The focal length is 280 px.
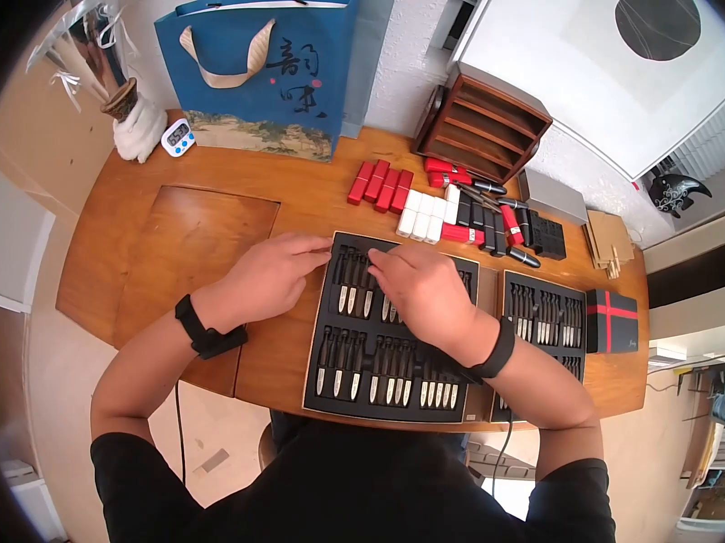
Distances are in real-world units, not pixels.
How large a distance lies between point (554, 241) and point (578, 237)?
12.0 cm

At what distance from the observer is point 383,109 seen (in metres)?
0.46

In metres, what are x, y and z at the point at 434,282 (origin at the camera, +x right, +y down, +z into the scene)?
(0.065, 0.009, 0.247)

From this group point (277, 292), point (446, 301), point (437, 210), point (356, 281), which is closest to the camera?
point (446, 301)

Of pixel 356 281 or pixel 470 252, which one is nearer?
pixel 356 281

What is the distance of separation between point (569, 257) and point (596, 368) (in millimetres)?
257

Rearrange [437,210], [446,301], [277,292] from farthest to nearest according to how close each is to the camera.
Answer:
[437,210] → [277,292] → [446,301]

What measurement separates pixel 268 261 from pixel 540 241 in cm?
45.4

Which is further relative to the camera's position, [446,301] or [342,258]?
[342,258]

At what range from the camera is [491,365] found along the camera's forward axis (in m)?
0.26

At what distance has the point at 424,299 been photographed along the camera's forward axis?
0.25 m

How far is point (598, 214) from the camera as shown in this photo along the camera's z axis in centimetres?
48.2

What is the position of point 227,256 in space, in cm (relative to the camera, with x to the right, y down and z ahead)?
(-20.2, -2.4, 38.2)

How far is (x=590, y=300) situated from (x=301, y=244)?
53.0 cm

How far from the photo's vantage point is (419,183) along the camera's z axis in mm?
456

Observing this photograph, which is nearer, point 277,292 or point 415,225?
point 277,292

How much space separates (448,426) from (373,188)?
14.54 inches

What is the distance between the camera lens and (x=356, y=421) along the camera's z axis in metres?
0.33

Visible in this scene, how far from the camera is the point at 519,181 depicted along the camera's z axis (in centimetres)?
49.0

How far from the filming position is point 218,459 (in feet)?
2.94

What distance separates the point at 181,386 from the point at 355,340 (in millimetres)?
1059

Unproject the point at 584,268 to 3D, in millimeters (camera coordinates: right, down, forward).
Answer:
(479, -11, 464)

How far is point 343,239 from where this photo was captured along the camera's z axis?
15.12 inches
